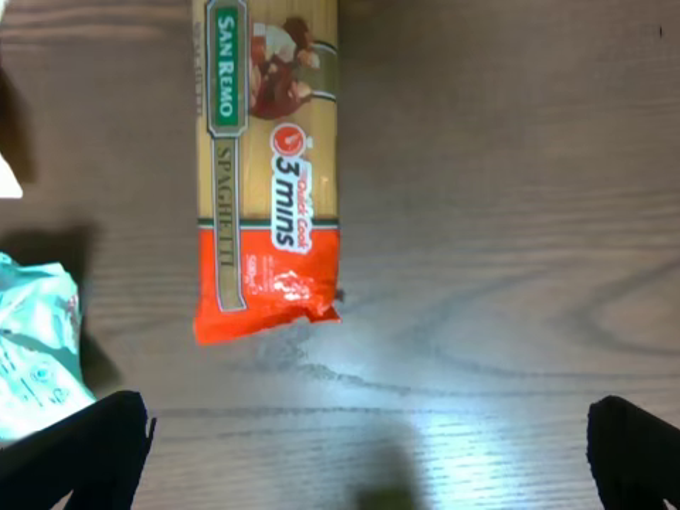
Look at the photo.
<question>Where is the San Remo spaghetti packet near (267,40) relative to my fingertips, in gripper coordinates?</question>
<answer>left by 5.7 cm; up by 6.7 cm; forward by 21.6 cm</answer>
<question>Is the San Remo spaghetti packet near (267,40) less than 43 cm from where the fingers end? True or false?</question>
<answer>true</answer>
